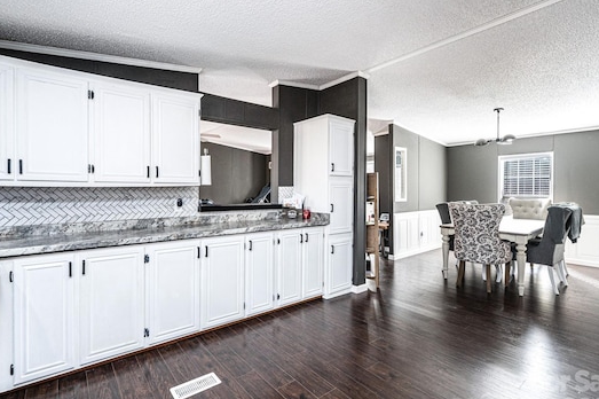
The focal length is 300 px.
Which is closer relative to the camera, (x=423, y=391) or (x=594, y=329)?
(x=423, y=391)

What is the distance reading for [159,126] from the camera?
9.04 ft

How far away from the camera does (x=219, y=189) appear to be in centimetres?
488

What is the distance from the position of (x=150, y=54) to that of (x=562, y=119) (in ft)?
21.4

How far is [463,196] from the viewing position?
769 cm

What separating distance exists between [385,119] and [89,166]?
16.3ft

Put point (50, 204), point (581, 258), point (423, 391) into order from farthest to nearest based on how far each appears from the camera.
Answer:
point (581, 258) > point (50, 204) > point (423, 391)

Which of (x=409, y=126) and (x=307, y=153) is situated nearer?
(x=307, y=153)

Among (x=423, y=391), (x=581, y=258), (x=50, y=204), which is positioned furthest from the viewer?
(x=581, y=258)

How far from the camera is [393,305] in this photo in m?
3.54

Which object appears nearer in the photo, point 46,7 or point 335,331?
point 46,7

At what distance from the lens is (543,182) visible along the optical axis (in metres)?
6.57

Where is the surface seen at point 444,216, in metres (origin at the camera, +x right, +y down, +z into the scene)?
(2.38, 0.27, 5.10)

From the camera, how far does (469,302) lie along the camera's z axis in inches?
146

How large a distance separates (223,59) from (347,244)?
2619mm

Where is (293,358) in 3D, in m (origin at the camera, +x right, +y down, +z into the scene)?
(-0.05, 1.23, 2.36)

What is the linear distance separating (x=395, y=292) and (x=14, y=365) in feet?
12.3

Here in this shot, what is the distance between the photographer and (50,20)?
2188 millimetres

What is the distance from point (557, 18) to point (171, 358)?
406cm

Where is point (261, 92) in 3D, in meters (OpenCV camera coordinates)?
(-0.55, -1.51, 4.16)

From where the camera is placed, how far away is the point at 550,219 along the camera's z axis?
3.93 meters

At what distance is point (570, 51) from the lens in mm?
3005

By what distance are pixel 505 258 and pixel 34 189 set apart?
5206 mm
